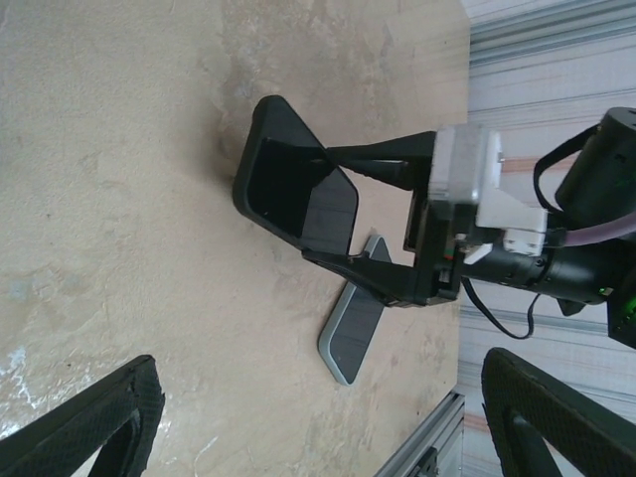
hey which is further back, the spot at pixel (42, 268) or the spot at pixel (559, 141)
The spot at pixel (559, 141) is more distant.

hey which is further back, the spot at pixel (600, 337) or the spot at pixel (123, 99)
The spot at pixel (600, 337) is more distant.

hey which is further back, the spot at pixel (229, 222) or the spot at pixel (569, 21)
The spot at pixel (569, 21) is more distant.

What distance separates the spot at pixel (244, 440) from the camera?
Estimated at 0.27 metres.

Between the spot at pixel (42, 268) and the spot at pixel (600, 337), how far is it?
About 0.83 metres, straight-line.

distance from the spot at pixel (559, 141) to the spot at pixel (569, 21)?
The distance is about 0.21 metres.

